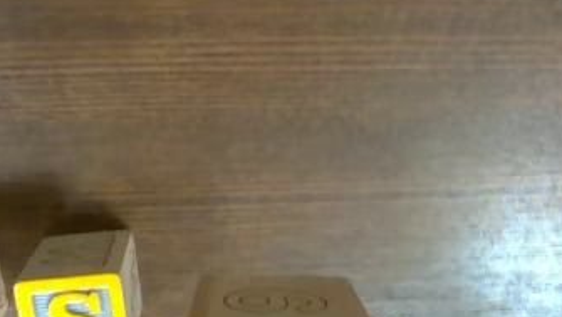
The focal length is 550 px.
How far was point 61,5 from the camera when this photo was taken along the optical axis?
0.16 meters

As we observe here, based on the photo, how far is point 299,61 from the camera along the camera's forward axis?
0.17m

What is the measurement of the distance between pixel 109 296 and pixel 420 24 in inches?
4.92

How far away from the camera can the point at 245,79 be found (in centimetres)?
17.1

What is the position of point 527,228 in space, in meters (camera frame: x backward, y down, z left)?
(-0.200, 0.026, -0.090)

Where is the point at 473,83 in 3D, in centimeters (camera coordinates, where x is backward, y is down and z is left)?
(-18.1, -2.5, -6.3)

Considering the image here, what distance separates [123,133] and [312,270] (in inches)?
3.20

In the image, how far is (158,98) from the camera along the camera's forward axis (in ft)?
0.56

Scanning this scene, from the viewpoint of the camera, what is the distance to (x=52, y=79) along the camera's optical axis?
0.16 metres

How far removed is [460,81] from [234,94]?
0.07m

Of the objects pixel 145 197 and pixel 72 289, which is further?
pixel 145 197

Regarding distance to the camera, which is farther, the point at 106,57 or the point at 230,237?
the point at 230,237

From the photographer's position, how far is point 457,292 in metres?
0.20

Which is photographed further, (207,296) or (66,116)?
(66,116)

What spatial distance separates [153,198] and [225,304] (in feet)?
0.33

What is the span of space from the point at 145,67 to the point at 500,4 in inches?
4.47

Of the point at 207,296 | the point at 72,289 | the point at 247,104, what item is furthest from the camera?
the point at 247,104

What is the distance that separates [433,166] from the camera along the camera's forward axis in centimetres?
18.8

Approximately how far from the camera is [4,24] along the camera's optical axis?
15.7 centimetres

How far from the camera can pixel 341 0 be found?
0.549ft

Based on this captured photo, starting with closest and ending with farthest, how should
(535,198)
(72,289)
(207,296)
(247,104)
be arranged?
(207,296), (72,289), (247,104), (535,198)

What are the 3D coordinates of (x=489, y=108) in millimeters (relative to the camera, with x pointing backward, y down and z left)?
(-184, -17, -69)
